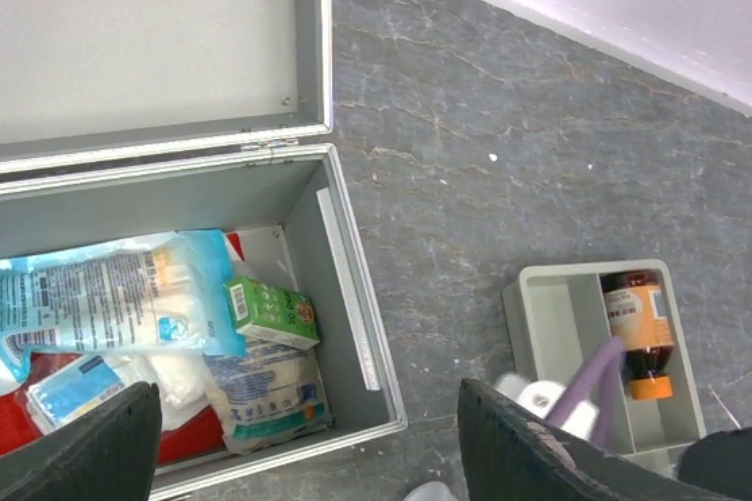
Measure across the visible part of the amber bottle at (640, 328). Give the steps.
Actual size: about 10.0 cm
Opposite edges: (629, 273), (654, 398)
Size in pixels = sqrt((654 - 629)^2 + (398 - 273)^2) = 127 px
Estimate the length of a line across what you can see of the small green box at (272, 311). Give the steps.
Actual size: about 3.4 cm
Opposite edges: (266, 340), (278, 288)
Size in pixels = sqrt((278 - 266)^2 + (340 - 288)^2) = 53 px
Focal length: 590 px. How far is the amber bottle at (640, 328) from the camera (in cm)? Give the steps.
Depth = focal length * actual size / size in pixels = 590 * 10.0 / 127 = 46.5 cm
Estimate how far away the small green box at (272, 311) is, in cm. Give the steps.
Depth = focal length * actual size / size in pixels = 590 * 3.4 / 53 = 37.8 cm
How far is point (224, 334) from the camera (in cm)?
34.9
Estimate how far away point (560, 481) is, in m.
0.086
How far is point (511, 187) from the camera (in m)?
0.488
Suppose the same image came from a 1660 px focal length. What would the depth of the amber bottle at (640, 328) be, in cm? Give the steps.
Depth = focal length * actual size / size in pixels = 1660 * 10.0 / 127 = 130.7 cm
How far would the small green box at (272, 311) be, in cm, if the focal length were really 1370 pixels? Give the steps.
Depth = focal length * actual size / size in pixels = 1370 * 3.4 / 53 = 87.9 cm
